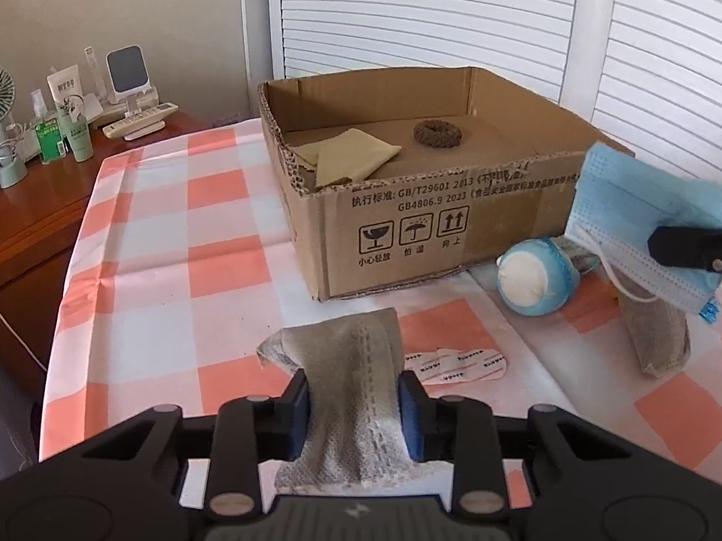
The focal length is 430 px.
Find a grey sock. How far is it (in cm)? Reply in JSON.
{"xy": [348, 381], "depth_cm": 14.5}
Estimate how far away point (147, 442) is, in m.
0.075
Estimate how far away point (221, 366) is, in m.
0.225
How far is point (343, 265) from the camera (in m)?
0.240
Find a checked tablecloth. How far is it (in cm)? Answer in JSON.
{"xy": [179, 249], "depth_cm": 29.8}
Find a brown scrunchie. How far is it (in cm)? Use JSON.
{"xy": [439, 133], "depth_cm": 38.4}
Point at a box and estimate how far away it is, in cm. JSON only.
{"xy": [419, 215], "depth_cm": 23.3}
